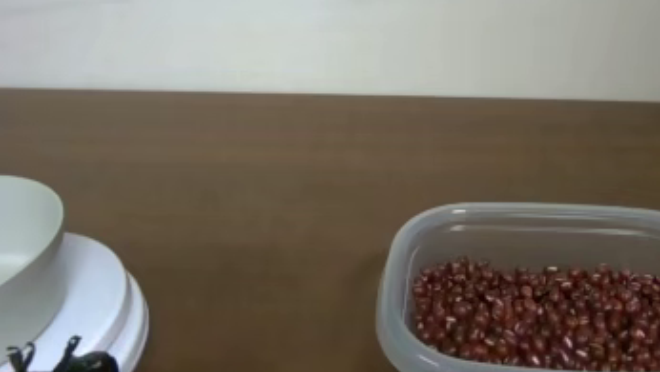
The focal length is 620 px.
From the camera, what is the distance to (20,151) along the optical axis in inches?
22.59

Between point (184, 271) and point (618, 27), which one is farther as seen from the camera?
point (618, 27)

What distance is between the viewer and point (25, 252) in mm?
352

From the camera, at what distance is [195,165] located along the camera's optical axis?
20.89 inches

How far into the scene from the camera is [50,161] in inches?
21.73

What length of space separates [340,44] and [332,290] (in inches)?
11.99

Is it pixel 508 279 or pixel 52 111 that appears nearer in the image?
pixel 508 279

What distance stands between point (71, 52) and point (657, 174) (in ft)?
1.88

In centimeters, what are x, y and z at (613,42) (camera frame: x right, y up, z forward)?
(27.0, 13.7, 55.2)

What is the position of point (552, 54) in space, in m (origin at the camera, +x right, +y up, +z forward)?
(0.215, 0.127, 0.570)

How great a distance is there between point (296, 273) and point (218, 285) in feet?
0.15

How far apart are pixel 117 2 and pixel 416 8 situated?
291mm

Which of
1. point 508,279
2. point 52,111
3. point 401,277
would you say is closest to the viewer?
point 401,277

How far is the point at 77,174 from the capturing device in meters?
0.53

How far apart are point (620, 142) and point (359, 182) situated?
23.4 centimetres

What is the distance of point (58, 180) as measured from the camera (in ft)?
1.72

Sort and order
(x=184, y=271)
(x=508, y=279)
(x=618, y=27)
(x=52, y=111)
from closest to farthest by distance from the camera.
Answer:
(x=508, y=279) < (x=184, y=271) < (x=618, y=27) < (x=52, y=111)

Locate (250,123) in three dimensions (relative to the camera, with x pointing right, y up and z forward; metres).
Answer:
(-0.071, 0.059, 0.594)

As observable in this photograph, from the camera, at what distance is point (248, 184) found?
49.7 cm

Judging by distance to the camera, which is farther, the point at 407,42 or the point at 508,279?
the point at 407,42

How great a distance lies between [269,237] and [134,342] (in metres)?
0.12

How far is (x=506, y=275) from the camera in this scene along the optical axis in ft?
0.99

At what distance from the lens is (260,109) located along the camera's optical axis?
2.028ft
